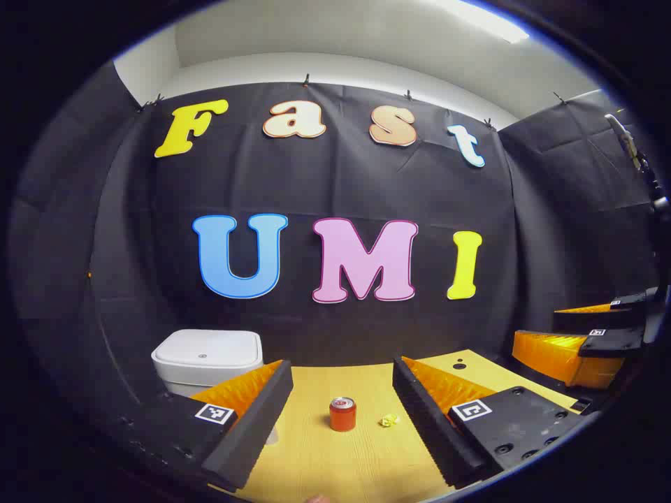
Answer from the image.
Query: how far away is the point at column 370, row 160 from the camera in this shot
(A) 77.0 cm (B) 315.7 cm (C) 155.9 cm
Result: A
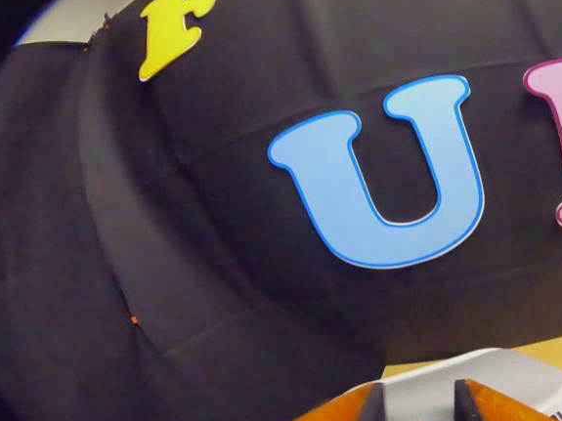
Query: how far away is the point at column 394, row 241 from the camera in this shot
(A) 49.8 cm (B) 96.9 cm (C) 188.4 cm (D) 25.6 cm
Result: A
